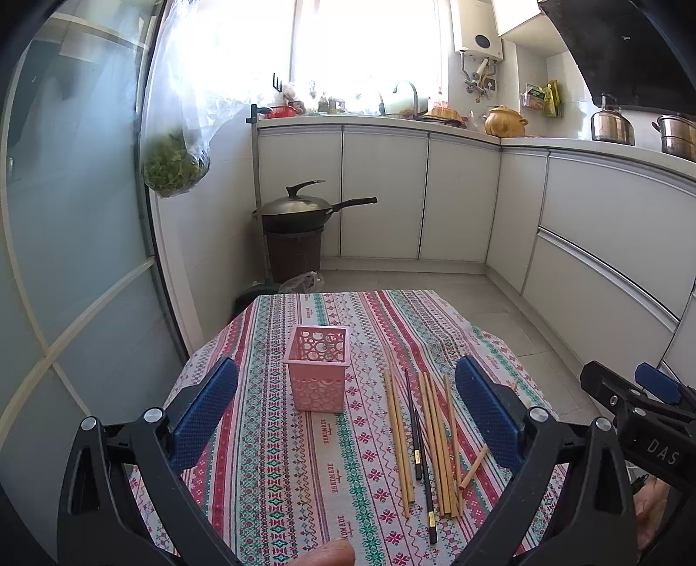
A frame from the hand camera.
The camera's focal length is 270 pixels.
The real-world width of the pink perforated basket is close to 7 cm.
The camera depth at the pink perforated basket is 30 cm.
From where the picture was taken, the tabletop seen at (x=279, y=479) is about 24 cm away.
